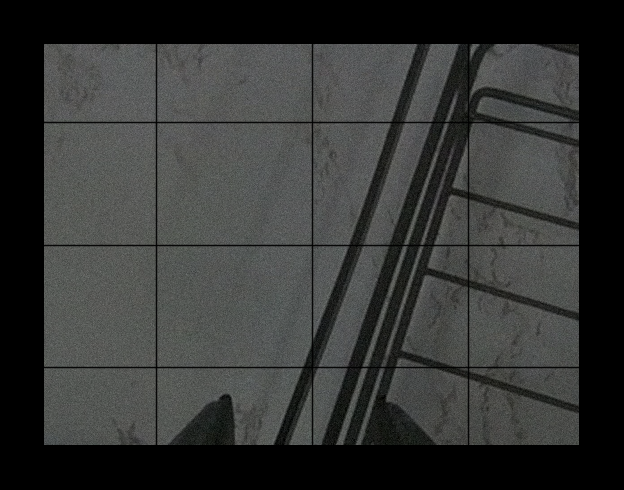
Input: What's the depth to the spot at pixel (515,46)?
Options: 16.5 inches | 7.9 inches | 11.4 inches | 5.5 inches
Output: 11.4 inches
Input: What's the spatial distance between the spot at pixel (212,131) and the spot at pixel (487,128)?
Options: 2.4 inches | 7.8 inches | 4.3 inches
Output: 4.3 inches
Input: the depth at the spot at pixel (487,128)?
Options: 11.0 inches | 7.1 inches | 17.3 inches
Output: 11.0 inches
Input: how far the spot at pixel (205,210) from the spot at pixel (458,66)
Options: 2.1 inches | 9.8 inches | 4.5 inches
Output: 4.5 inches
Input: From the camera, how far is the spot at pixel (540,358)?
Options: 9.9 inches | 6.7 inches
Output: 9.9 inches
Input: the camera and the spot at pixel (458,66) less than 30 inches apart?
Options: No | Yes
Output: Yes
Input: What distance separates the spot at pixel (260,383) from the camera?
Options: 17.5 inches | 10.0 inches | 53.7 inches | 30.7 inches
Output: 10.0 inches
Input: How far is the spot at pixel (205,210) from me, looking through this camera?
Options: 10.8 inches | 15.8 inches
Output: 10.8 inches
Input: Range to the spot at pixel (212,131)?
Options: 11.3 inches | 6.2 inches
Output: 11.3 inches
